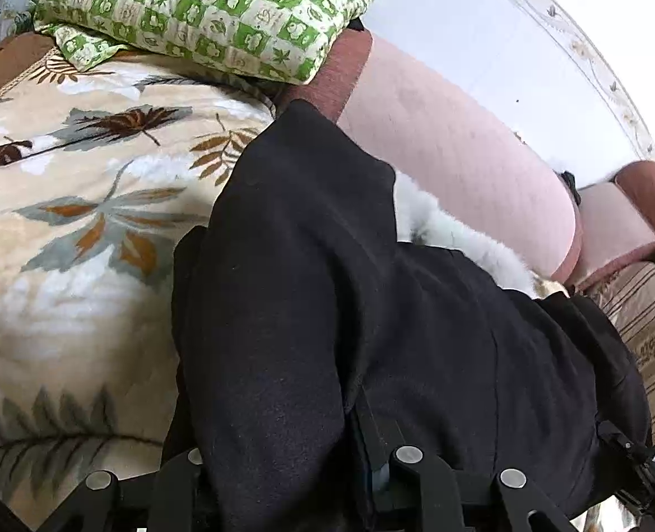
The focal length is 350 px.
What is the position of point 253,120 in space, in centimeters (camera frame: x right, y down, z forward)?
(-10.3, -21.2, 46.1)

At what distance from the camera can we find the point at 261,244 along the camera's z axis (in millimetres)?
110

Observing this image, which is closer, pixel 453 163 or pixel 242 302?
pixel 242 302

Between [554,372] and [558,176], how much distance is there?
0.80 m

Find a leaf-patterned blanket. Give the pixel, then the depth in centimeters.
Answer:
(28,263), 17.8 centimeters

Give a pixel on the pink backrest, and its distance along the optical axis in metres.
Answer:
(449,151), 0.561 metres

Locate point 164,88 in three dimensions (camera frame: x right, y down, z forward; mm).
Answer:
(-214, -247, 386)

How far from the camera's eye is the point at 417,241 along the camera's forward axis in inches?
14.30

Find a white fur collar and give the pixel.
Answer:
[465,246]

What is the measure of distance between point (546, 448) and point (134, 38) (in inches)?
25.17

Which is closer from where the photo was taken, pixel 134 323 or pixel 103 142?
pixel 134 323

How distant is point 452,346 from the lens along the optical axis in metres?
0.16

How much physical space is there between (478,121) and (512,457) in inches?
24.04

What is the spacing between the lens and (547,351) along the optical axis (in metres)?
0.23

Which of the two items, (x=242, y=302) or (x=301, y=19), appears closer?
(x=242, y=302)

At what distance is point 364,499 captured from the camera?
63mm

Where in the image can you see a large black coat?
(365,319)

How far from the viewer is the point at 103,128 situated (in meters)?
0.30

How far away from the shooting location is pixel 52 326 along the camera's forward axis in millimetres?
163

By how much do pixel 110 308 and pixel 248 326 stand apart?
158mm

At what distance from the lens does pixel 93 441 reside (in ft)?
0.46
